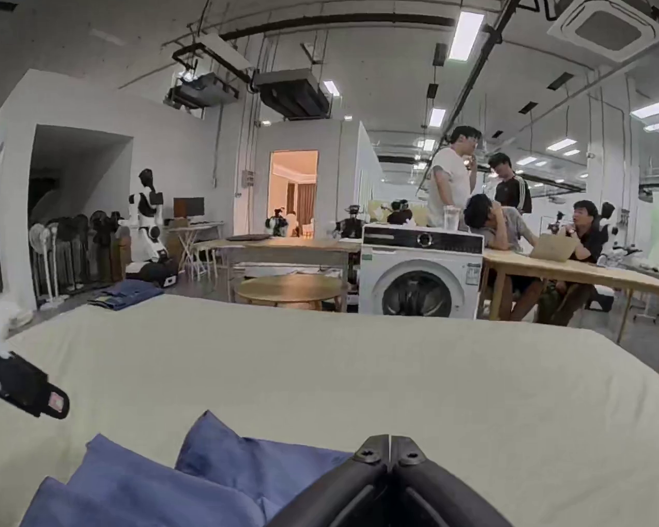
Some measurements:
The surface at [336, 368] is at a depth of 0.6 meters.
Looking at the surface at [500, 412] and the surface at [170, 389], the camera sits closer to the surface at [500, 412].
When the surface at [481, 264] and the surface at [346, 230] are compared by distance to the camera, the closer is the surface at [481, 264].
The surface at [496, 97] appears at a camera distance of 7.1 meters.
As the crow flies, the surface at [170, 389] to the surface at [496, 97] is 10.0 meters.
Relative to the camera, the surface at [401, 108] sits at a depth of 8.2 meters.
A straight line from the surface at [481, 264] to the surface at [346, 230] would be 1.7 meters long.
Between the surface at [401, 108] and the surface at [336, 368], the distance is 9.4 meters.
